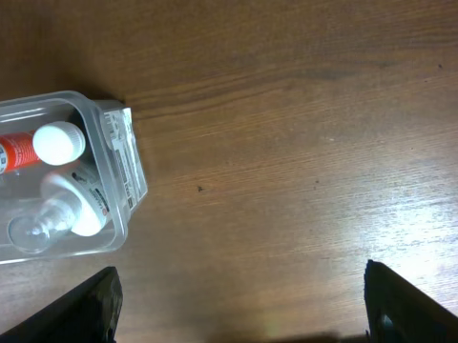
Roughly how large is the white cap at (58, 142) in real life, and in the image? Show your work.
Real size ~ 3.0 cm
Edges: (52, 123), (65, 163)
Apparent size = sqrt((65 - 52)**2 + (163 - 123)**2) = 42 px
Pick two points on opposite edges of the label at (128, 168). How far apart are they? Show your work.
Real size ~ 9.2 cm
Edges: (116, 110), (135, 203)
Apparent size = sqrt((135 - 116)**2 + (203 - 110)**2) = 95 px
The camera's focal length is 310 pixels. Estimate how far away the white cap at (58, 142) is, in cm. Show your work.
Distance = focal length * real size / apparent size = 310 * 3.0 / 42 = 22.1 cm
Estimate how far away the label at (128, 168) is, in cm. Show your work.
Distance = focal length * real size / apparent size = 310 * 9.2 / 95 = 30.0 cm
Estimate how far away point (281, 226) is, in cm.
34.8
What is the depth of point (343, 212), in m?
0.34
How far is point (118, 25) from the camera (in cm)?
30.4
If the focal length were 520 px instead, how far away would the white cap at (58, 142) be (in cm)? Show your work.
Distance = focal length * real size / apparent size = 520 * 3.0 / 42 = 37.1 cm
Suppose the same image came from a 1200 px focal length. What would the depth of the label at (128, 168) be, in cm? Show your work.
Distance = focal length * real size / apparent size = 1200 * 9.2 / 95 = 116.2 cm
